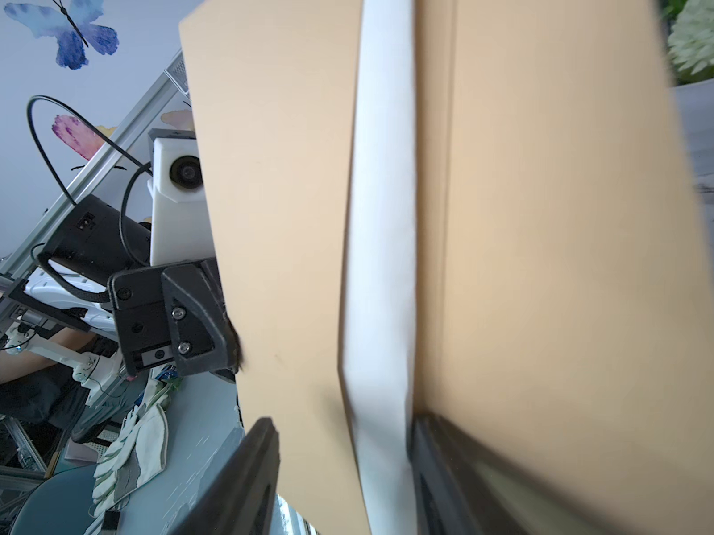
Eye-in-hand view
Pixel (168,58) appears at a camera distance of 51.9 centimetres.
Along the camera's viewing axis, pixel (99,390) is 104.8 centimetres out.
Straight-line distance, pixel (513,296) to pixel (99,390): 145.6 centimetres.
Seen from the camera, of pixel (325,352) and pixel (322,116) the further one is pixel (325,352).
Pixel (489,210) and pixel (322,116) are 4.3 centimetres apart.
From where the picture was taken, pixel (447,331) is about 7.8 centimetres away.
